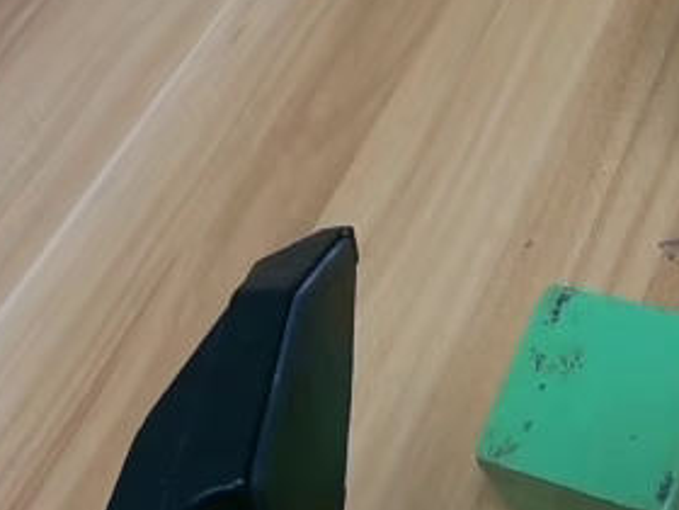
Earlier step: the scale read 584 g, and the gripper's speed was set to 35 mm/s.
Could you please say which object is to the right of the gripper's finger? A green block with dark marks is to the right of the gripper's finger.
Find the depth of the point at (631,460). 17.5 centimeters
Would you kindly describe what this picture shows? A black gripper finger is seen over a wood-grain surface, with a green block with dark marks partly in view at the right.
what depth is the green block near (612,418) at 18.1 centimeters
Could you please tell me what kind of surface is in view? It is a light brown surface with a wood grain pattern.
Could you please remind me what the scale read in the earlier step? The scale read 584 g.
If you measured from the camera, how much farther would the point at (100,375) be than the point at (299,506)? 20.1 centimeters
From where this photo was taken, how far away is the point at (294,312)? 10.0 centimeters
